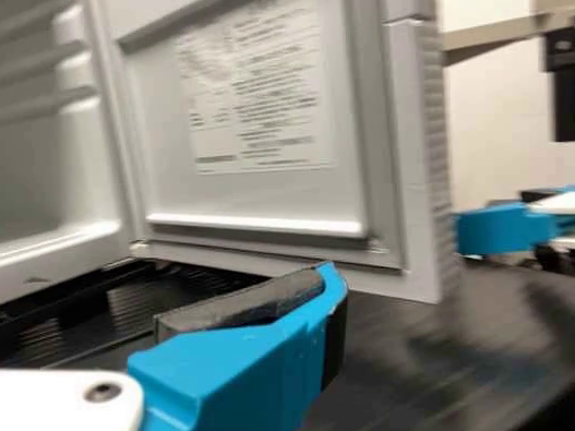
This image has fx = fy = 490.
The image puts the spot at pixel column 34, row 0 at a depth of 46.7 cm.
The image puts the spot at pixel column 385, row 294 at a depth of 30.7 cm.
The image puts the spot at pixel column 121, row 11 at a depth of 42.2 cm.
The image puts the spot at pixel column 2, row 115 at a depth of 55.3 cm.
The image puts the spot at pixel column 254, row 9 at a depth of 32.5 cm.
